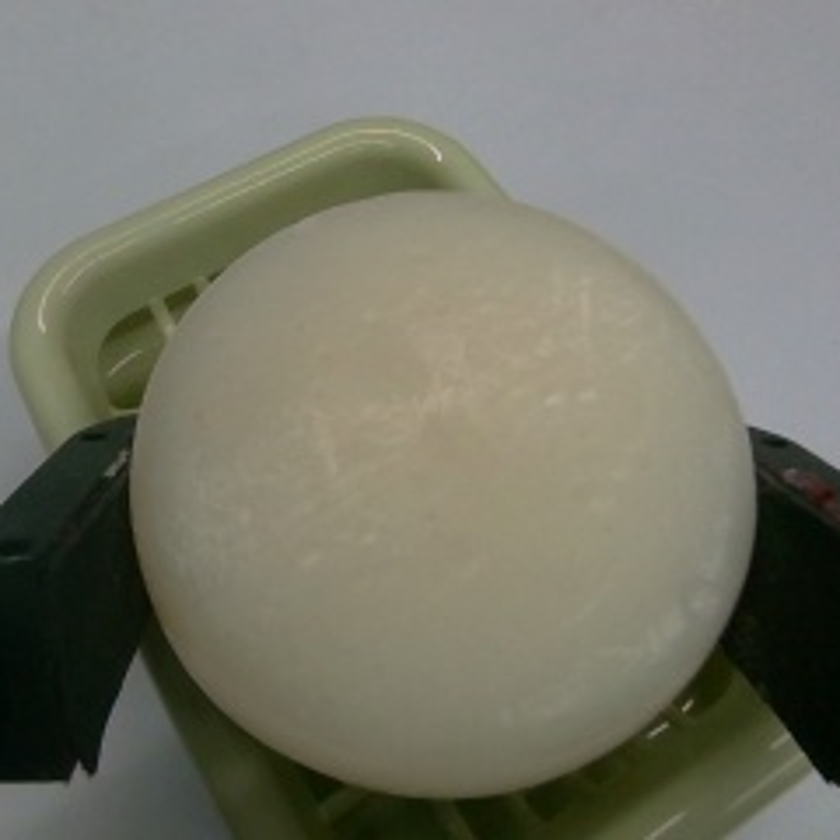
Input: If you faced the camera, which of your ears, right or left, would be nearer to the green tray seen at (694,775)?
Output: left
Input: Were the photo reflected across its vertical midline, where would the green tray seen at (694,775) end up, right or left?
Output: left
